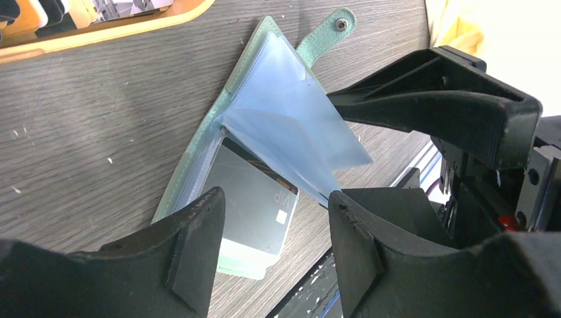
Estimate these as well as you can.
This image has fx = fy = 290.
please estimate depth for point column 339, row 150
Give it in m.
Approximately 0.186 m.
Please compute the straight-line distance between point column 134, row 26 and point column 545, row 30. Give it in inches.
That's roughly 24.2 in.
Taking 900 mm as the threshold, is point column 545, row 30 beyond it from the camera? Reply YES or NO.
NO.
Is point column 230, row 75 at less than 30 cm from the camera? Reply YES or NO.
YES.
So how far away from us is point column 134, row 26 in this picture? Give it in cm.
Somewhere near 9.4 cm.
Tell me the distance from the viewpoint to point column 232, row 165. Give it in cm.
About 16.9 cm.
